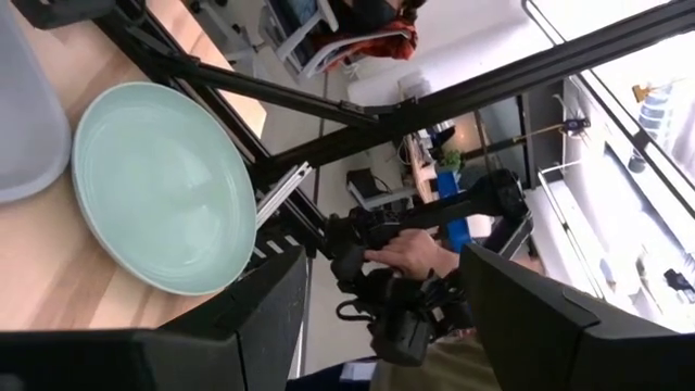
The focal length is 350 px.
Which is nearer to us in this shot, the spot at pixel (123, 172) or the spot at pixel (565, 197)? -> The spot at pixel (123, 172) is nearer the lens.
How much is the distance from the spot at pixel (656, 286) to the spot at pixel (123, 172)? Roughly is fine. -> I'd say 4.5 meters.
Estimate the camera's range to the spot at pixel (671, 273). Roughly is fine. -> About 3.2 meters.
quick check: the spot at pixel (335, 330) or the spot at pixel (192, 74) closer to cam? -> The closer one is the spot at pixel (192, 74).
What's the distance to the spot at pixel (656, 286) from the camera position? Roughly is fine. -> Depth: 3.4 meters.
